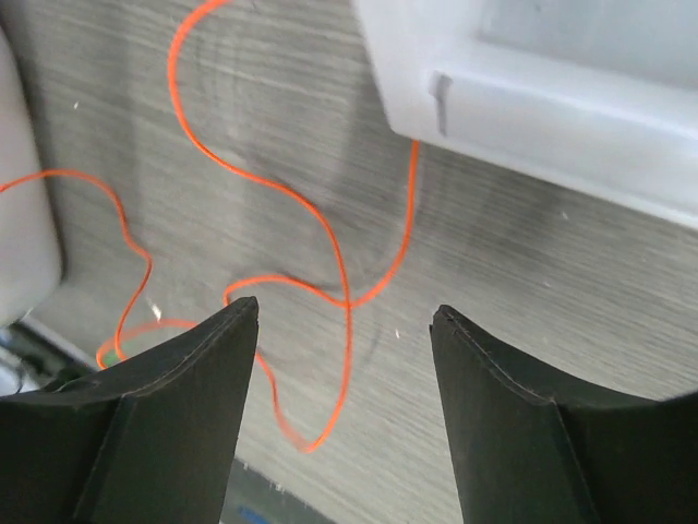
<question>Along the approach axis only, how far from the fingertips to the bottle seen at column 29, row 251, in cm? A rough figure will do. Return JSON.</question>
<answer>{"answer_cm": 9}</answer>
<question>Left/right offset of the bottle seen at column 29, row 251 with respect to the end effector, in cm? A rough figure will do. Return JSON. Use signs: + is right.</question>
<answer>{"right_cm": -19}</answer>
